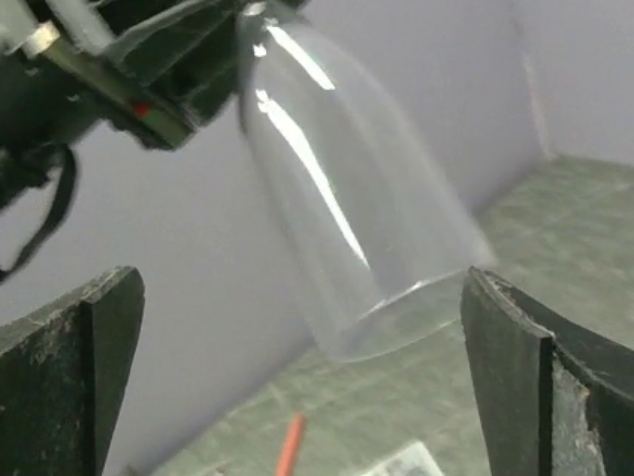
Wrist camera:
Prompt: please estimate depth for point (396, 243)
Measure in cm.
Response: Around 18.2 cm.

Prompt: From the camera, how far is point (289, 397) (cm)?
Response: It's about 72.9 cm away.

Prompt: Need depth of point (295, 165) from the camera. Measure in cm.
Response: 19.3 cm, roughly.

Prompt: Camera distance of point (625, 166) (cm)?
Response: It's roughly 83.2 cm from the lens.

